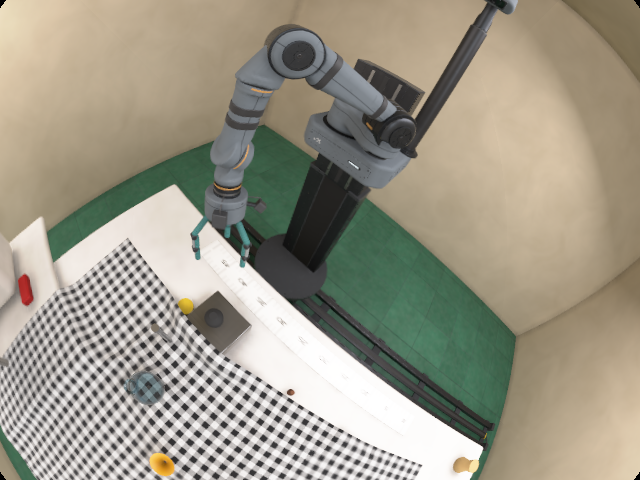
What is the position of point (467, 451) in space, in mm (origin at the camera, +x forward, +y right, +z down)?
(526, 566, 811)

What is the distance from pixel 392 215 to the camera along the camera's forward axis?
7.572ft

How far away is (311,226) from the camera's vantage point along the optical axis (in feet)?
3.839

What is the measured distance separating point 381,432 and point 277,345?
0.427m

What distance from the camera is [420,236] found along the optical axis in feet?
7.308

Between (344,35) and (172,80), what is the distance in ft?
4.855

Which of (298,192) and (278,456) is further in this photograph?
(298,192)

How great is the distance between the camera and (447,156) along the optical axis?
1663mm

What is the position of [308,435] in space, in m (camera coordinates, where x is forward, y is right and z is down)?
(0.491, -0.031, 0.527)

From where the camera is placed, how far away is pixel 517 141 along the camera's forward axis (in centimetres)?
122.5

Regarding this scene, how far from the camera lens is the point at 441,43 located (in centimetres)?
116.3

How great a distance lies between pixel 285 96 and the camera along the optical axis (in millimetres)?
2253

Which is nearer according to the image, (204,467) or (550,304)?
(204,467)

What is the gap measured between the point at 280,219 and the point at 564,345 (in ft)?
9.487

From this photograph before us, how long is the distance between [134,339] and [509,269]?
2.630 m

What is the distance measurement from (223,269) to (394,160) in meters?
0.608

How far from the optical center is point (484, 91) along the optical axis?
1193mm

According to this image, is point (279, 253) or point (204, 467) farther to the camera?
point (279, 253)

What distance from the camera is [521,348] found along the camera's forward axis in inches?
68.98

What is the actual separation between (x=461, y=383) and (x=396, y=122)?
2021 millimetres

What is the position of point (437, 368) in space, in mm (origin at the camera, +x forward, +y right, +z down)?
(1501, 908, 993)
